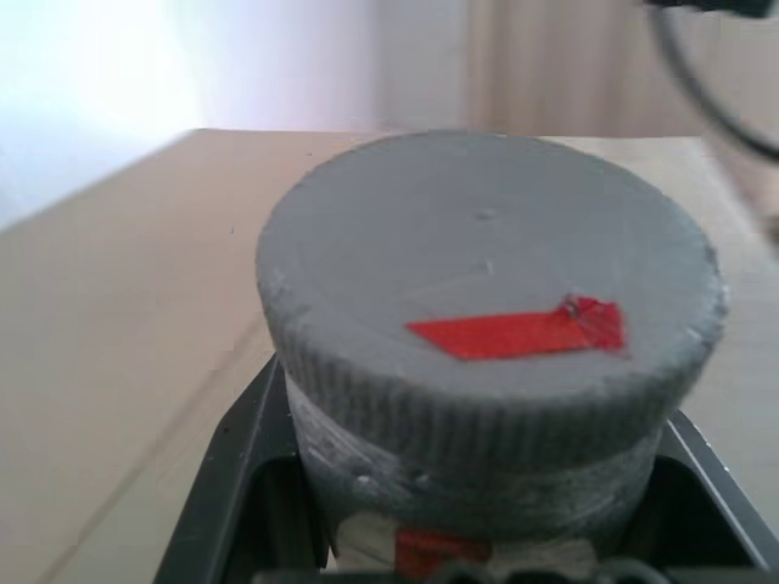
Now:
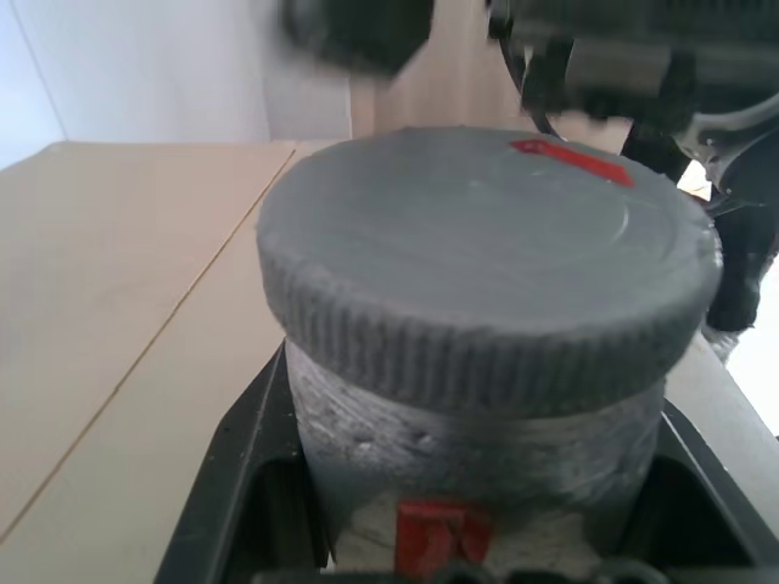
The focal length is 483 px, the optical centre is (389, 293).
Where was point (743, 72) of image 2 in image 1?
out of view
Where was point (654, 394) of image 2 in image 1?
on the gripper
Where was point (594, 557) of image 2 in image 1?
on the gripper
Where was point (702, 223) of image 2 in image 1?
moved
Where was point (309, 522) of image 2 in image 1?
on the gripper
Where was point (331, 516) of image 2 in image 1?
on the gripper
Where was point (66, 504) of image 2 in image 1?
hidden
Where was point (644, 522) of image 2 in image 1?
on the gripper
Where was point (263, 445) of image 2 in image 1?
on the gripper
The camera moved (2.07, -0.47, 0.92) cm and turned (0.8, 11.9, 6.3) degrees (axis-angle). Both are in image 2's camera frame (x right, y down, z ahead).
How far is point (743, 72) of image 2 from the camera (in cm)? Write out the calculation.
Same point in image 1: out of view, so can't triangulate
Depth by eye ≈ 8.4 cm
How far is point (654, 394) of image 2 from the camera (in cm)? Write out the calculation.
Same point in image 1: it moves with the camera, so can't triangulate
Depth by eye ≈ 5.8 cm
